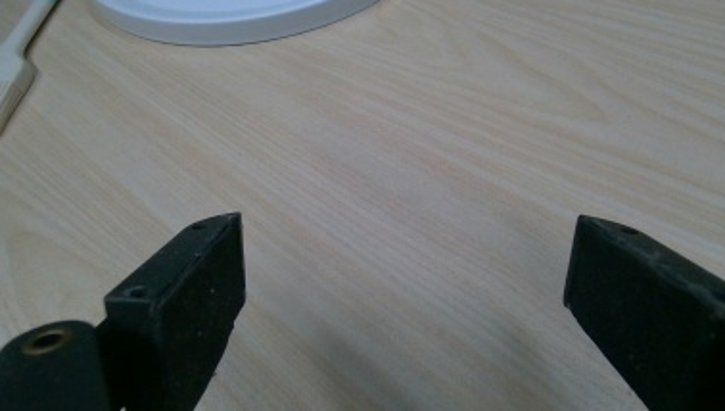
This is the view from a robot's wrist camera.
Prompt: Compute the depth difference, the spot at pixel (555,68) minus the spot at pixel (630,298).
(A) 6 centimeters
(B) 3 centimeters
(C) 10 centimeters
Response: (C)

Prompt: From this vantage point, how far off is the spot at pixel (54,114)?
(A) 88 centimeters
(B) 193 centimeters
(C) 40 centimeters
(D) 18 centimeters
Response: (D)

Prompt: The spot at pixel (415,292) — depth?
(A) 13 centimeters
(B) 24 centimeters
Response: (A)

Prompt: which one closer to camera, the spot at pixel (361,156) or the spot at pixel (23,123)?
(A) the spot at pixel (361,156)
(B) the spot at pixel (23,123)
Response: (A)

